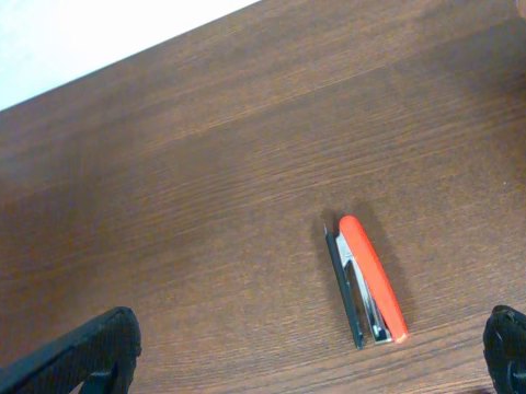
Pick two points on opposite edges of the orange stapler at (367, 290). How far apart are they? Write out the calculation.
Real span ~ 10.0 cm
Opposite edges: (347, 215), (382, 343)
Span in pixels = sqrt((382 - 347)**2 + (343 - 215)**2) = 133 px
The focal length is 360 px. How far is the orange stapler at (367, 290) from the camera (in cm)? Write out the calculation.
Distance from the camera = focal length * real span / span in pixels = 360 * 10.0 / 133 = 27.1 cm
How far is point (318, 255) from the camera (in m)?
0.311
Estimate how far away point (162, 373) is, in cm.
31.7
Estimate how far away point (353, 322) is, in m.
0.277
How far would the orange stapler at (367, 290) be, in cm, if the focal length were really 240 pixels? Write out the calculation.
Distance from the camera = focal length * real span / span in pixels = 240 * 10.0 / 133 = 18.0 cm
